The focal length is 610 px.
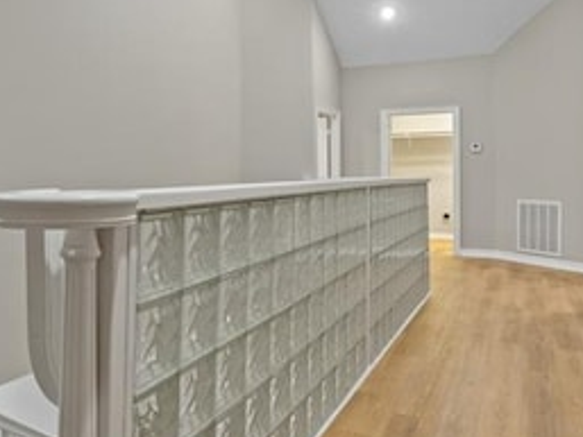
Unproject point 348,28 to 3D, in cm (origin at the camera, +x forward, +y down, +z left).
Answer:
(751, -239, -69)

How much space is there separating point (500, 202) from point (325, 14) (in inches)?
123

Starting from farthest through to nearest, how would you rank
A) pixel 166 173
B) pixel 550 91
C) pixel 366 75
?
pixel 366 75 → pixel 550 91 → pixel 166 173

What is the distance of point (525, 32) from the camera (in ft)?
23.5

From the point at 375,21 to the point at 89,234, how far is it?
22.4 feet

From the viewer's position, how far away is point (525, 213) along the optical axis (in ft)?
24.0

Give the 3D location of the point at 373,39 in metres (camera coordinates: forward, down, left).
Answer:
(7.67, -2.29, -1.02)

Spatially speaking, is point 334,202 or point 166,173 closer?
point 334,202

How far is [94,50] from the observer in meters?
4.19

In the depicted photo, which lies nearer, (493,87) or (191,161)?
(191,161)

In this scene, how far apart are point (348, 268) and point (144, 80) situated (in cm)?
285

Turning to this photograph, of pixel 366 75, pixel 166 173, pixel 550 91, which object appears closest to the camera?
pixel 166 173

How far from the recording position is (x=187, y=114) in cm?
545

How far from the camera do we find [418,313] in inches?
178

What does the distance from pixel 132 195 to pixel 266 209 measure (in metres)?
0.70

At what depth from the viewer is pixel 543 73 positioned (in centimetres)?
703

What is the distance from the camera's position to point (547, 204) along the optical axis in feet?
23.1

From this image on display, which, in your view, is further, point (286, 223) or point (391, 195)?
point (391, 195)

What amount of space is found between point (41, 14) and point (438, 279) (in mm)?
4297

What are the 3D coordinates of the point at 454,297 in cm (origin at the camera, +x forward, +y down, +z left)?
(518, 65, -135)

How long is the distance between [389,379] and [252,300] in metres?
1.57

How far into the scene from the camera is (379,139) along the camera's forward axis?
8.17m

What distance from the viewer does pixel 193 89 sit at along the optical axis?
5.58m
